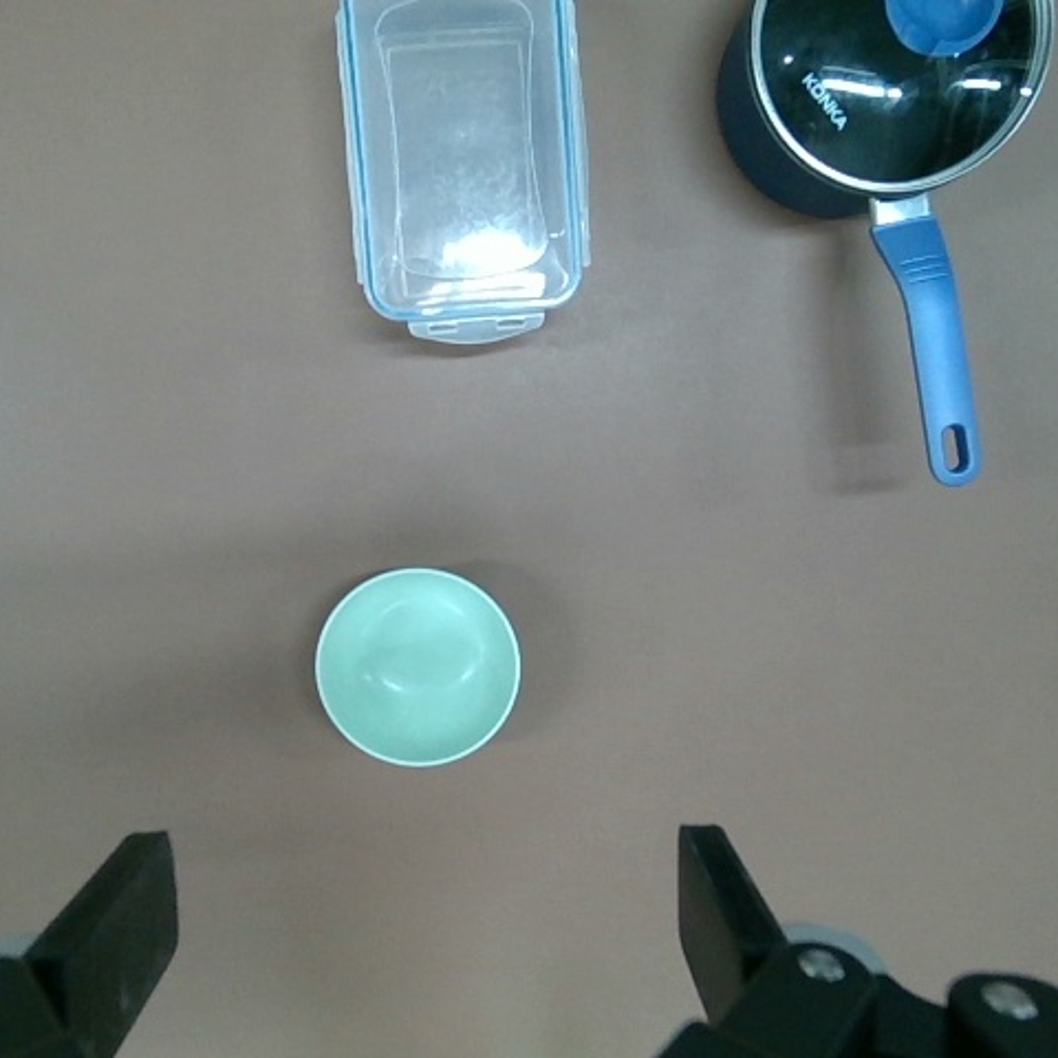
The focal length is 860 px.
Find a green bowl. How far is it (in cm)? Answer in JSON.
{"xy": [417, 649], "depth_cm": 60.6}
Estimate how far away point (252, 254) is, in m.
0.574
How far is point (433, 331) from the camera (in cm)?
52.5
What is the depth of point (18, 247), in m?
0.571
